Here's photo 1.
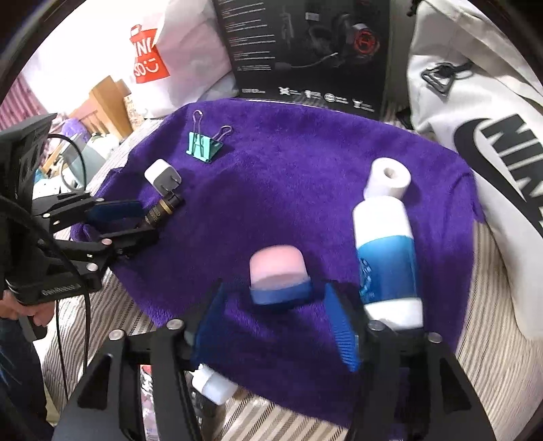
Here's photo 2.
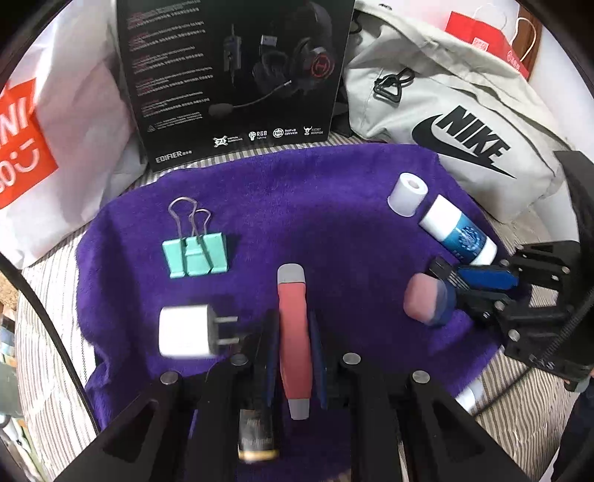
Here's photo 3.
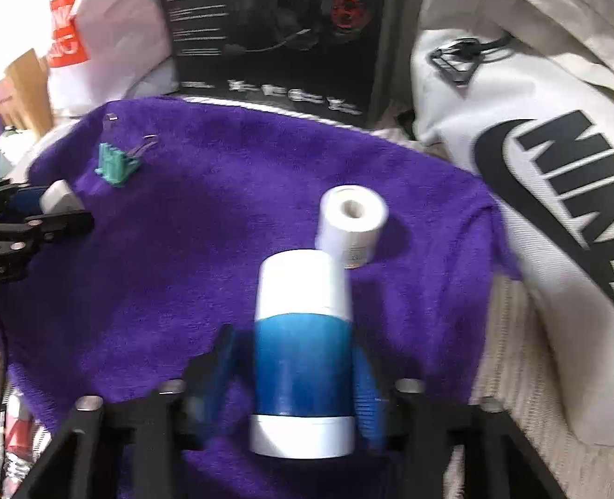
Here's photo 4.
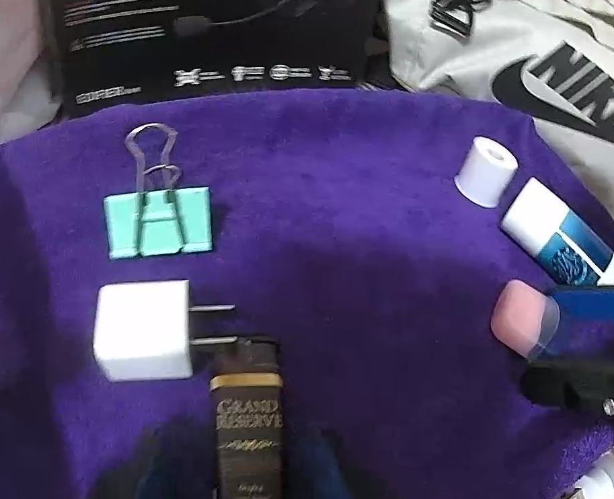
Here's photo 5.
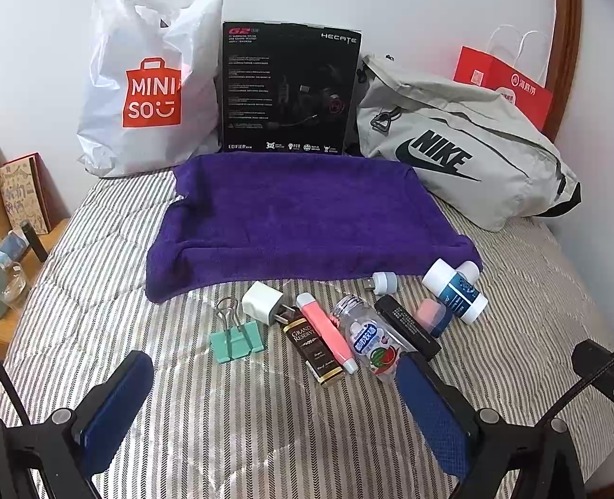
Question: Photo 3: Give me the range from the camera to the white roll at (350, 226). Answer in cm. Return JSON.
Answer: {"answer_cm": 12.1}

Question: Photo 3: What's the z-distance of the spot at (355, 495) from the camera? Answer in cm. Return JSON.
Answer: {"answer_cm": 8.3}

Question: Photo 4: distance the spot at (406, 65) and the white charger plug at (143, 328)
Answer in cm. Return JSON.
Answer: {"answer_cm": 28.4}

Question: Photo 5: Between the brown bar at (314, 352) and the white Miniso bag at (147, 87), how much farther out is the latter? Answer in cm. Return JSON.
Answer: {"answer_cm": 7.6}

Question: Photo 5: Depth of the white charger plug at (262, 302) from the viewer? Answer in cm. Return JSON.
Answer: {"answer_cm": 24.3}

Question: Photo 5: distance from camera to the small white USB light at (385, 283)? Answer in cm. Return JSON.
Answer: {"answer_cm": 28.3}

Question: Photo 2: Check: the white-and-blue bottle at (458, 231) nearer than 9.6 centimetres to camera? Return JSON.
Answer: {"answer": false}

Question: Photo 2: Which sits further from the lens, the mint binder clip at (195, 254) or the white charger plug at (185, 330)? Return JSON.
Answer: {"answer": "mint binder clip"}

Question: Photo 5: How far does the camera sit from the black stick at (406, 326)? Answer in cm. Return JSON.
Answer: {"answer_cm": 25.8}

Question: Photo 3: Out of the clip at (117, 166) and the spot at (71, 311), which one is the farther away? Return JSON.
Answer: {"answer": "clip at (117, 166)"}

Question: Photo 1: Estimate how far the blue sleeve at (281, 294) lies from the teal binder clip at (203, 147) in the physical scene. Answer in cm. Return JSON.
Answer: {"answer_cm": 16.8}

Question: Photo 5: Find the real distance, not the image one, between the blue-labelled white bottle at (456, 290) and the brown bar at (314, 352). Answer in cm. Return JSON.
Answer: {"answer_cm": 16.3}

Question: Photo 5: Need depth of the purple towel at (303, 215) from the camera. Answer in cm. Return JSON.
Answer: {"answer_cm": 36.5}

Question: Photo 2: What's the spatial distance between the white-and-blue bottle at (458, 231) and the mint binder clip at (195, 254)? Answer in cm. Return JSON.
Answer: {"answer_cm": 20.4}

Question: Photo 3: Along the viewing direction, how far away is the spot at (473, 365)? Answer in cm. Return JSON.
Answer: {"answer_cm": 8.7}

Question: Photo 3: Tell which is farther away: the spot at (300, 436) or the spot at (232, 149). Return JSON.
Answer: {"answer": "spot at (232, 149)"}

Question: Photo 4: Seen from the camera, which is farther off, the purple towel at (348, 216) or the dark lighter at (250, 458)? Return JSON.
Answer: {"answer": "purple towel"}

